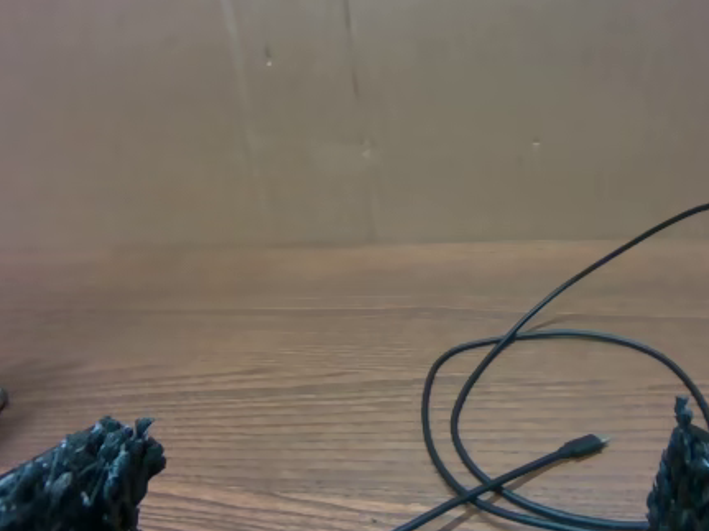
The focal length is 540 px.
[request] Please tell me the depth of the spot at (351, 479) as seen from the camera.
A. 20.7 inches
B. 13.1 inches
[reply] B
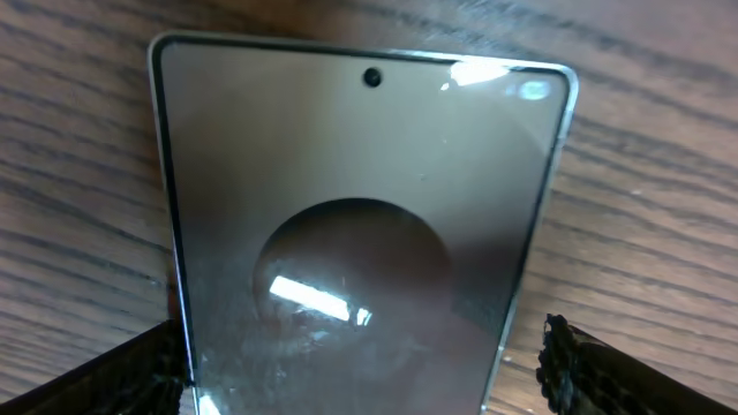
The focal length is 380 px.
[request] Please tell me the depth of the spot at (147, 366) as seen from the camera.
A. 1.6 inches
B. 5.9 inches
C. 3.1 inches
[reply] C
